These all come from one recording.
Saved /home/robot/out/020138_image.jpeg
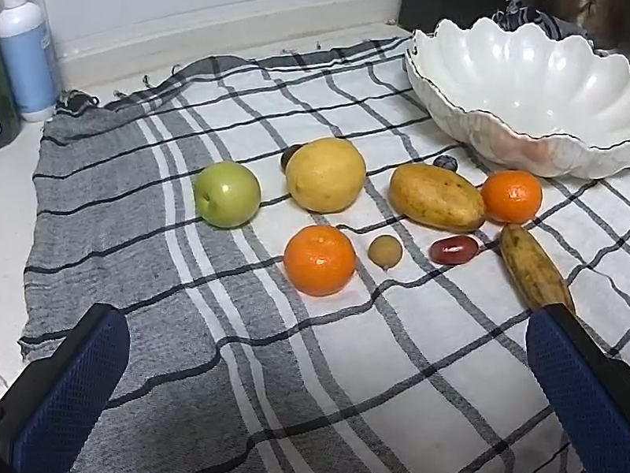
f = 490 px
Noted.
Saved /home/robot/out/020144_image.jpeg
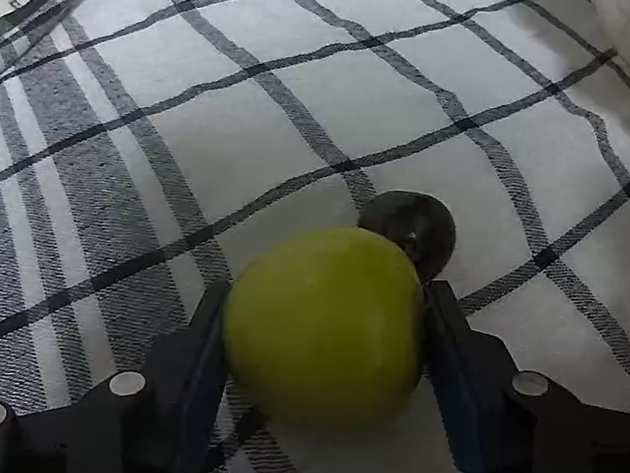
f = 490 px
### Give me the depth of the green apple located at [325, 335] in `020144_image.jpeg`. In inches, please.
3.4 inches

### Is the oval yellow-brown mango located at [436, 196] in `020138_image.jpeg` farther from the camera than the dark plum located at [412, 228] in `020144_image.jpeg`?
Yes

